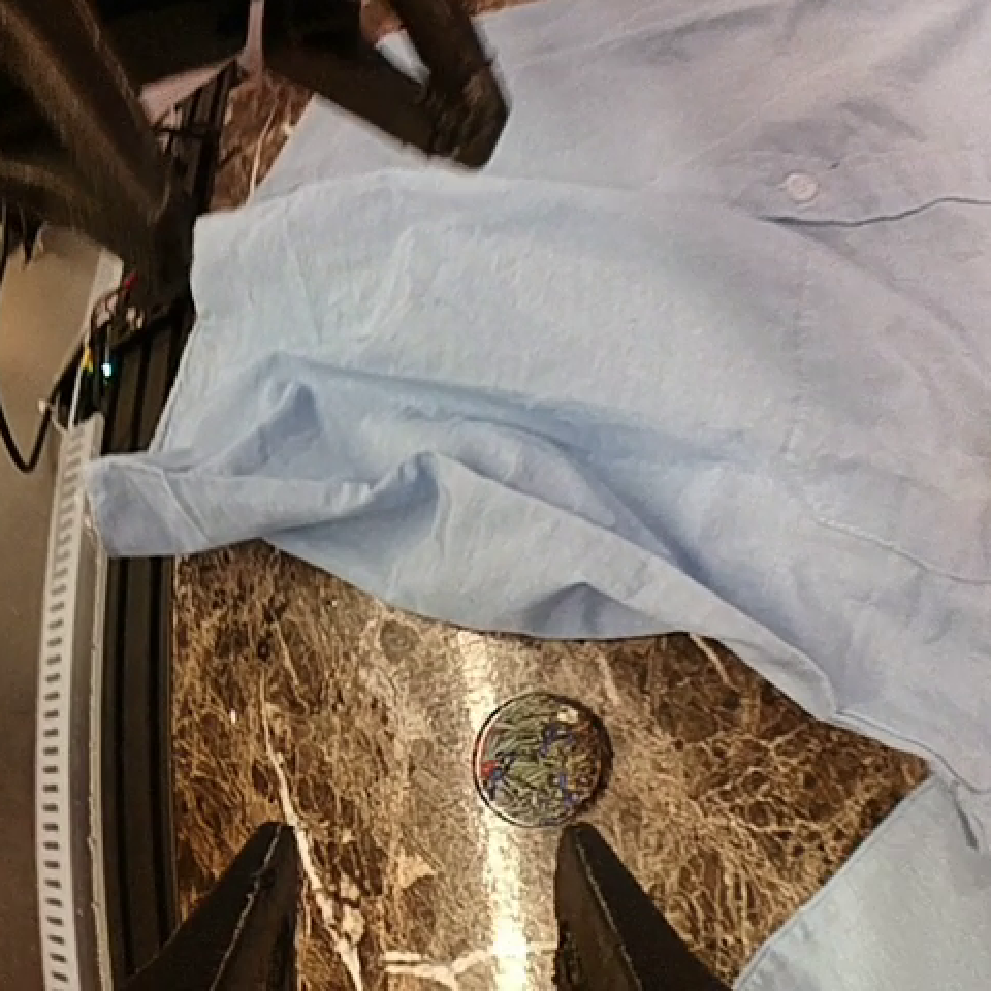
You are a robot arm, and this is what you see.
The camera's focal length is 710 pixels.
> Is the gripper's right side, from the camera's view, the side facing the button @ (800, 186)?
yes
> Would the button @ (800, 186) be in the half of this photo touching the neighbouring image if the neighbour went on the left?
no
